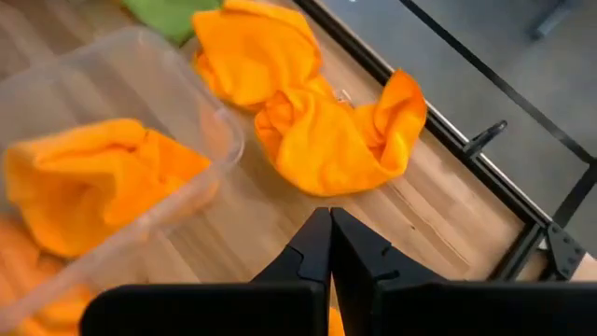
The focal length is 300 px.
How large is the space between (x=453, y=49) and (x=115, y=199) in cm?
198.3

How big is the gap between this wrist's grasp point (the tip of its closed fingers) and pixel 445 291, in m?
0.073

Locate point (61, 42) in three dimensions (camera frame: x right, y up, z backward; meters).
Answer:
(-0.374, 0.192, -0.460)

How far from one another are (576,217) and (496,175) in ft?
4.917

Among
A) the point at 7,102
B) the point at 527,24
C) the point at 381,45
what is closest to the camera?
the point at 7,102

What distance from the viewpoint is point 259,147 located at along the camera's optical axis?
0.448 metres

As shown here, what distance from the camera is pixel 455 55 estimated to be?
1.782 meters

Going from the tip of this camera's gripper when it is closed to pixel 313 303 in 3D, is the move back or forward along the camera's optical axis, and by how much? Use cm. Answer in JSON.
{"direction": "back", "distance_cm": 7.4}

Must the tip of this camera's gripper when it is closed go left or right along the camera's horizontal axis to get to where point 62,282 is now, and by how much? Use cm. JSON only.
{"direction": "left", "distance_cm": 19.2}

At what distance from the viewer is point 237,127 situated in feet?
0.960

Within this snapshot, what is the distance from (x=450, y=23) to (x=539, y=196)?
113.6 cm

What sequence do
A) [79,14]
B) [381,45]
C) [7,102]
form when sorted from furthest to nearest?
1. [381,45]
2. [79,14]
3. [7,102]

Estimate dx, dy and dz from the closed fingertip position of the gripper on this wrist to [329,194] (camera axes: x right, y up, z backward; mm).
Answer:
(25, -19, -312)

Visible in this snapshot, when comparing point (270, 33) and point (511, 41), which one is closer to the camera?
point (270, 33)

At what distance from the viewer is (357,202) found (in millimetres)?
442

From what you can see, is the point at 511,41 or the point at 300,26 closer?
the point at 300,26

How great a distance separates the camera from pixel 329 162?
42.8 centimetres

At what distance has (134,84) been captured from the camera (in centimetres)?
45.2

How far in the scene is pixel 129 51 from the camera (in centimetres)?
32.8

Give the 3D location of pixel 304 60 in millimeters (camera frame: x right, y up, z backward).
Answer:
(1, 169, -475)

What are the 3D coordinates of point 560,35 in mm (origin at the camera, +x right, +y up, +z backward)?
(1679, 870, -1969)

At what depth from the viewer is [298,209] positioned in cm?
42.5

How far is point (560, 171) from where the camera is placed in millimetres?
1595

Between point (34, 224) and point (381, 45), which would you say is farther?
point (381, 45)

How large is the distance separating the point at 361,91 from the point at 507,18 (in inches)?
82.14

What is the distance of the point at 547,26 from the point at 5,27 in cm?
254.8

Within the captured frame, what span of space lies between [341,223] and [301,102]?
37.3 centimetres
